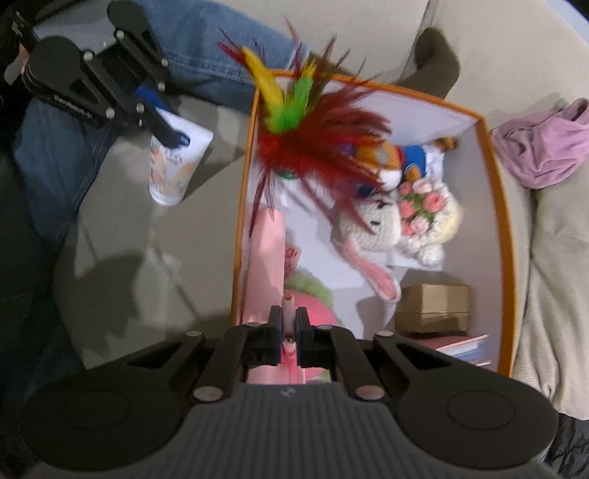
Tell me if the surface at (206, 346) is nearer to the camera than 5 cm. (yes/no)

No.

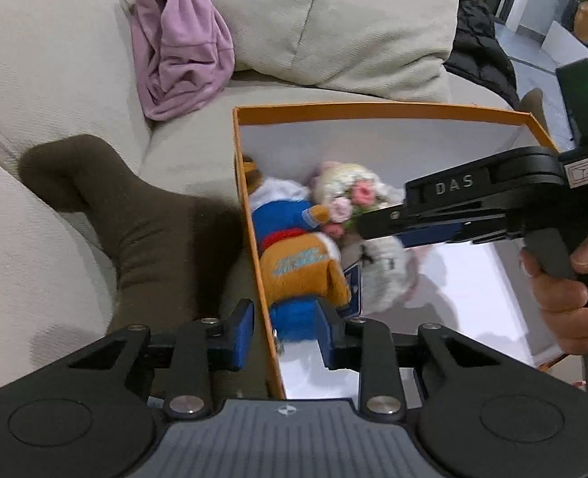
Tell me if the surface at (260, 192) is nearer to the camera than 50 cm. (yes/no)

Yes.

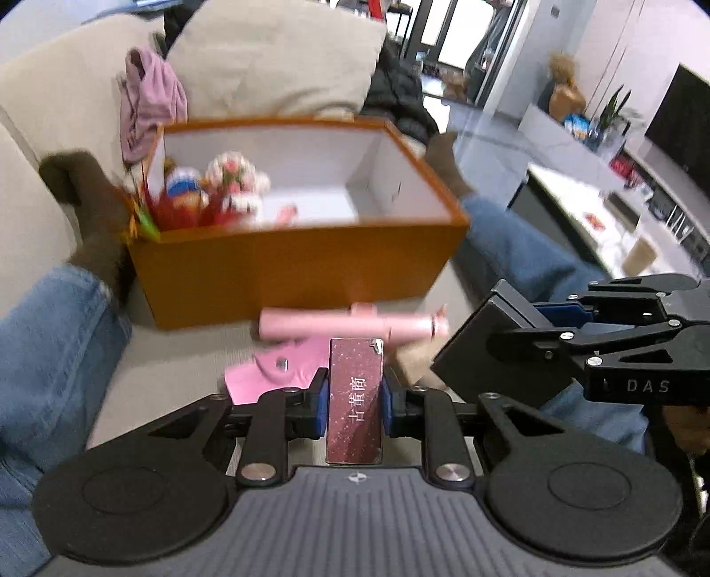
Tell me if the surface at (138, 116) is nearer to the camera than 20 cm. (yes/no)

No.

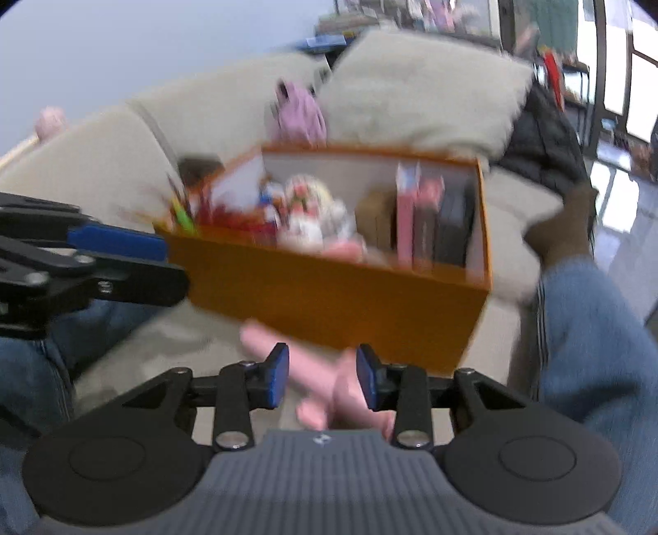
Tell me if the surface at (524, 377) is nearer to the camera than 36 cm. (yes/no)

Yes.

